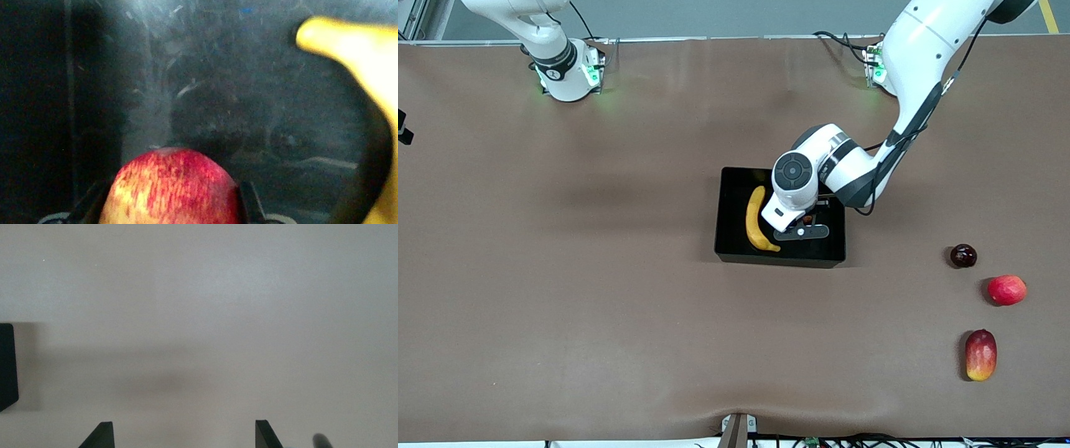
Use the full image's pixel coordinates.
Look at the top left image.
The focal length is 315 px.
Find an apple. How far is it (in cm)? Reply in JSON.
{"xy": [172, 213], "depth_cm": 11.8}
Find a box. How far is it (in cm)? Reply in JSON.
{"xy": [223, 76], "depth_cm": 19.1}
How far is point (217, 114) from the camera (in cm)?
19.8
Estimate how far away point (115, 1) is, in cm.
19.0
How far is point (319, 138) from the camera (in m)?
0.189
